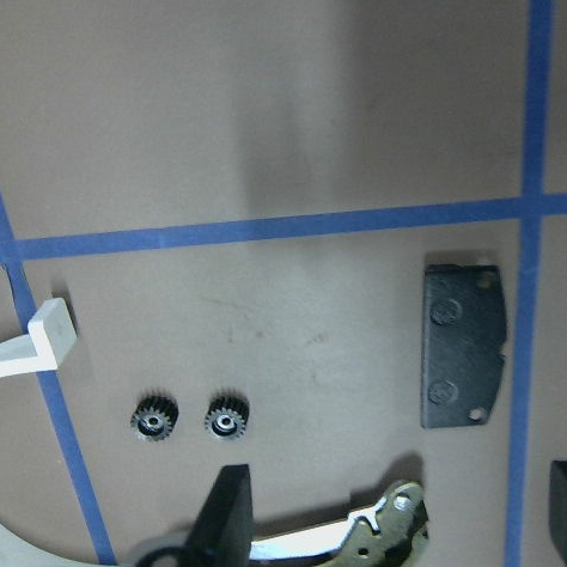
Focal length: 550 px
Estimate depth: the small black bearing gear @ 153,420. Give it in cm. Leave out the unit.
28.6
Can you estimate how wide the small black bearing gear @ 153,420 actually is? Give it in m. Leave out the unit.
0.022
